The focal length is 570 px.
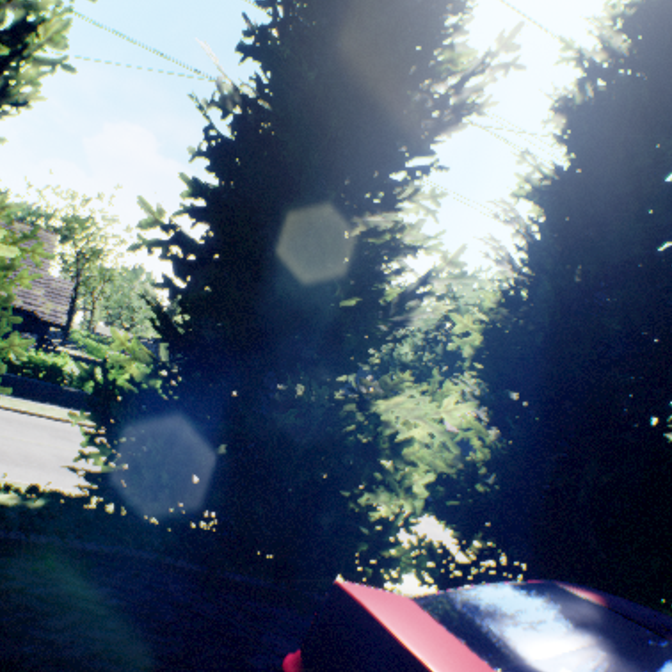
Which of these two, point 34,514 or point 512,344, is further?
point 512,344

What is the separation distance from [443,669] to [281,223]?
17.7 feet

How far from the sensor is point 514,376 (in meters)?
9.86

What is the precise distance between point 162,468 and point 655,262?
7720 mm

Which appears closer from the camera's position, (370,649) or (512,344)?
(370,649)

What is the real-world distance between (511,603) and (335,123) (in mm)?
5451

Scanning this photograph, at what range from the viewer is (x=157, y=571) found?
521 cm

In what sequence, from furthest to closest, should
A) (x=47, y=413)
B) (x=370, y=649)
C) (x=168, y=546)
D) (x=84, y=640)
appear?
(x=47, y=413) > (x=168, y=546) > (x=84, y=640) > (x=370, y=649)

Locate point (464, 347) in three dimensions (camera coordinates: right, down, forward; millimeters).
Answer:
(2253, 211, 10820)

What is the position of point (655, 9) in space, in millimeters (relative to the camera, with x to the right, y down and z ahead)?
(5325, -5571, 10702)

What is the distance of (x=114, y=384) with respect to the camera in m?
6.11

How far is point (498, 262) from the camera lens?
11081mm

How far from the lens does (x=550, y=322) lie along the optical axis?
31.7 feet

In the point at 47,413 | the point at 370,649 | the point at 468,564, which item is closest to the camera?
the point at 370,649

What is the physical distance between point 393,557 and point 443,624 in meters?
4.09

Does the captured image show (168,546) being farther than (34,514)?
Yes

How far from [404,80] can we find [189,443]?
15.3ft

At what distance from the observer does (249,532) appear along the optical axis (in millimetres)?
6942

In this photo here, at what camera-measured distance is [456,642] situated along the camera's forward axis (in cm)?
241

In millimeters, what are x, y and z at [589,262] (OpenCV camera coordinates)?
(3661, -1093, 9118)

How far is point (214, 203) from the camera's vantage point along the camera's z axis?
6.78m

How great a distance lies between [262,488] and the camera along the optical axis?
250 inches

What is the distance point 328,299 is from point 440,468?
4.83 metres
